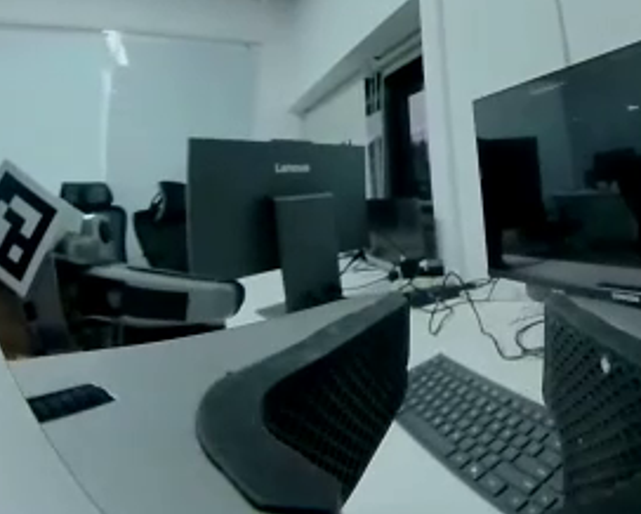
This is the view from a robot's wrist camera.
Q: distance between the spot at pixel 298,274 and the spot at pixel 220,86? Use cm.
267.0 centimeters
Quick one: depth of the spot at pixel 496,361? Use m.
0.557 meters
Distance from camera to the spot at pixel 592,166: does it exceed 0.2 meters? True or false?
true
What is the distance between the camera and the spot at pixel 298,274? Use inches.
36.1 inches
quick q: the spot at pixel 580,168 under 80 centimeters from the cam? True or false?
true
